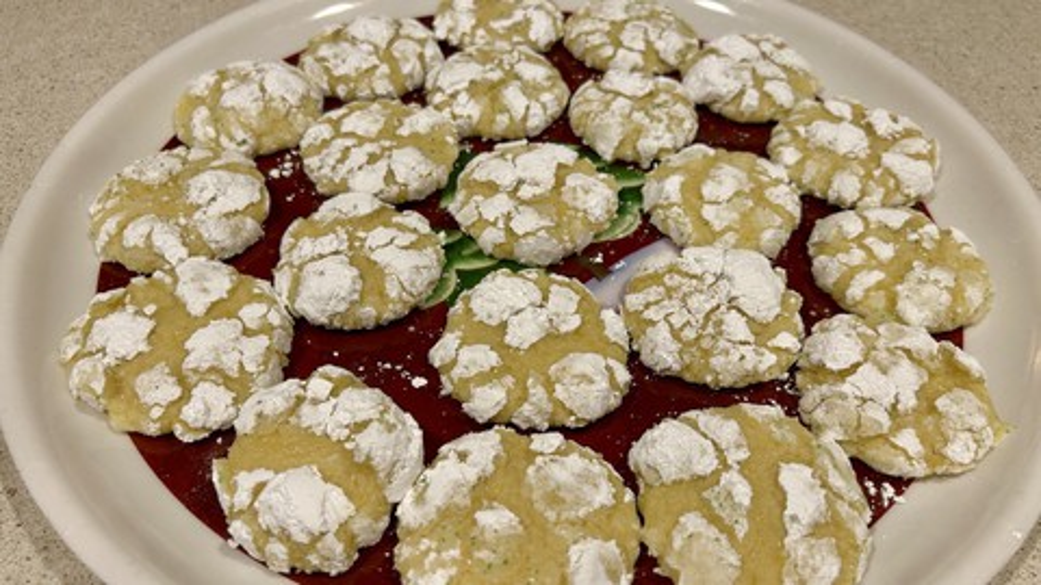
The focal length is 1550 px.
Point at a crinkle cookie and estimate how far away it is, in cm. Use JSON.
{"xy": [178, 349], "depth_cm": 40.3}
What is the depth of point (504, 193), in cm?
44.3
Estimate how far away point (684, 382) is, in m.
0.415
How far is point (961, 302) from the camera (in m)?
0.425
